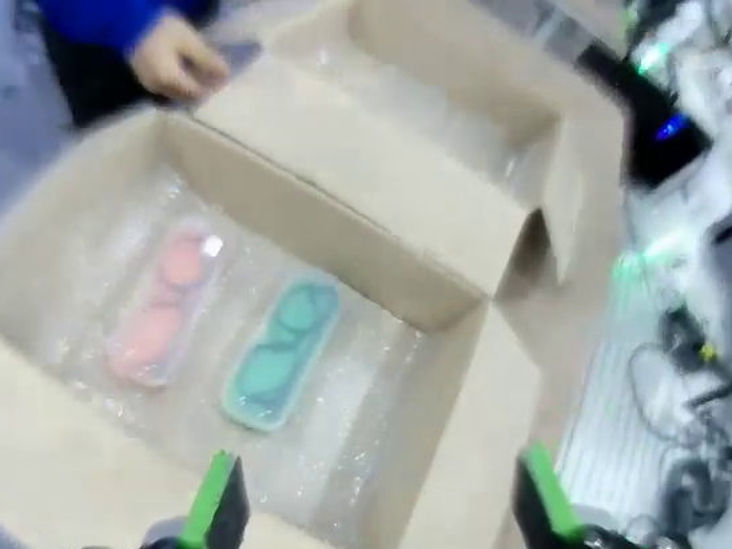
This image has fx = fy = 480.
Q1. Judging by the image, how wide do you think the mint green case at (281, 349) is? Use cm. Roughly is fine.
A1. Approx. 6 centimeters

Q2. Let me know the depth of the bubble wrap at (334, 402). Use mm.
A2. Approx. 455 millimeters

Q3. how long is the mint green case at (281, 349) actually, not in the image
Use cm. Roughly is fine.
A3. Approx. 15 centimeters

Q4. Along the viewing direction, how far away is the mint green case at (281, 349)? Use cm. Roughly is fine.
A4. Approx. 43 centimeters

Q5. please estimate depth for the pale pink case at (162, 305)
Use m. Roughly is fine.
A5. Approx. 0.43 meters

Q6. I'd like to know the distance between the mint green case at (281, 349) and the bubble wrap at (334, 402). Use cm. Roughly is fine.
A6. Approx. 7 centimeters

